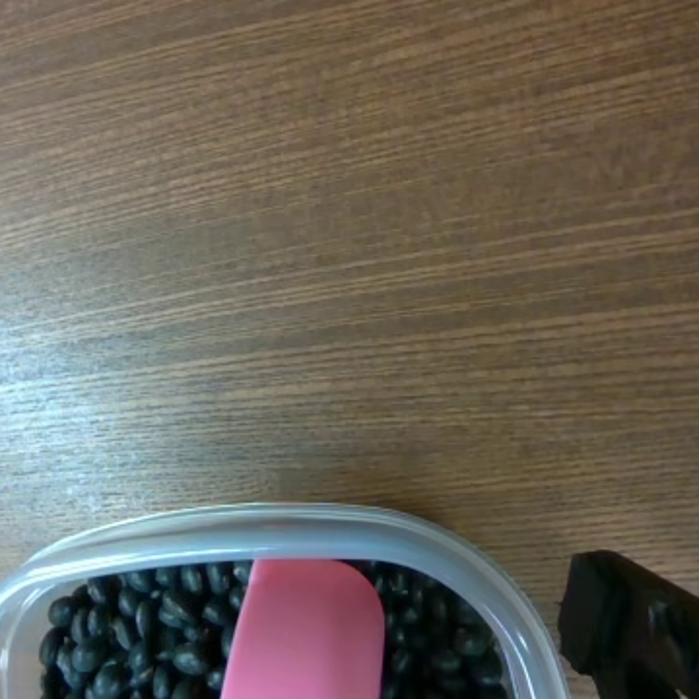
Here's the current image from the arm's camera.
Ignoring sideways offset, the pink scoop at <307, 643> is ahead of the fingertips along the tool axis by 3 cm.
In the wrist camera image, the vertical offset of the pink scoop at <307, 643> from the gripper's pointing line is 5 cm down.
